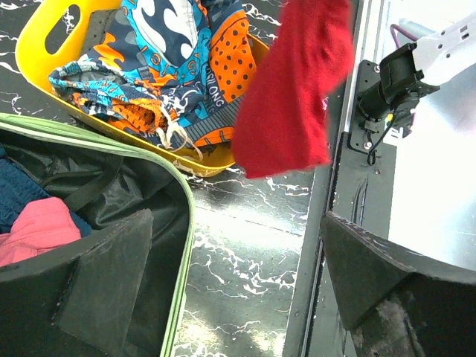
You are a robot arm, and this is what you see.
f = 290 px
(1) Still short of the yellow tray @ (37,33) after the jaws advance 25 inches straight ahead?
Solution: no
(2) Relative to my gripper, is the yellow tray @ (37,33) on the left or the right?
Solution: left
